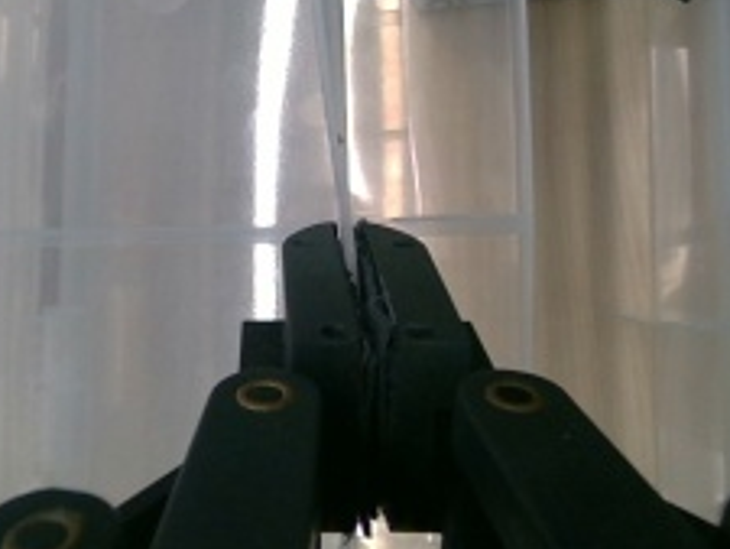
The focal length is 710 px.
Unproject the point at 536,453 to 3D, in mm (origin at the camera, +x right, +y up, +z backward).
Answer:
(15, -16, -68)

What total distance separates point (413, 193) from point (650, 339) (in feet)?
0.335

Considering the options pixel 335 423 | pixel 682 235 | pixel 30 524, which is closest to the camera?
pixel 30 524

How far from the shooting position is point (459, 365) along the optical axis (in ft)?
0.272

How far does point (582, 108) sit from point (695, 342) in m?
0.094

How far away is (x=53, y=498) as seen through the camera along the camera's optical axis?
5.9cm

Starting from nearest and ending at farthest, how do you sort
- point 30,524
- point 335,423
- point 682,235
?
point 30,524 → point 335,423 → point 682,235

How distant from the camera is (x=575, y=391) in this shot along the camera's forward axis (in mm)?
277

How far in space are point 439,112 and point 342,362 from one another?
0.714 ft

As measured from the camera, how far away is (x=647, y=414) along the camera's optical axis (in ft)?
0.893

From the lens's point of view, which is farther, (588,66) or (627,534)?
(588,66)

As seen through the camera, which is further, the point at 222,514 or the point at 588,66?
the point at 588,66

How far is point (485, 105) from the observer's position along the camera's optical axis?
283 mm

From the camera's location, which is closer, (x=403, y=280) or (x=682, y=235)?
(x=403, y=280)

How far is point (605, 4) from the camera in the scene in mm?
276

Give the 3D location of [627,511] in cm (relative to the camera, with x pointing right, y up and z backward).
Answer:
(2.1, -1.9, -6.1)

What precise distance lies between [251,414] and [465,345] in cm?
2.6

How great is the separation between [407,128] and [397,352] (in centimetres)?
21.6

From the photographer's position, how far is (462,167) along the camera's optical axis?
0.285 metres

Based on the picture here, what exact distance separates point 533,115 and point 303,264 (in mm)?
194

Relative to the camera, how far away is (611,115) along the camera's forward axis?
0.275 m

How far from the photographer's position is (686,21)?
0.271 metres

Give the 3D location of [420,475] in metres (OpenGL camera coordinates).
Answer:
(0.006, -0.023, -0.084)
